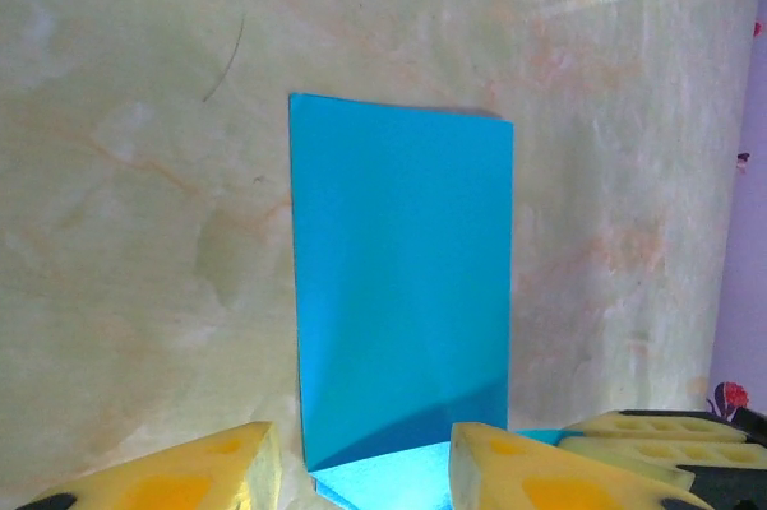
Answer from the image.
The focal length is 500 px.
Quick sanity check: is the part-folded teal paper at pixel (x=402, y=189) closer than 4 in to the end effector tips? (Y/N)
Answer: Y
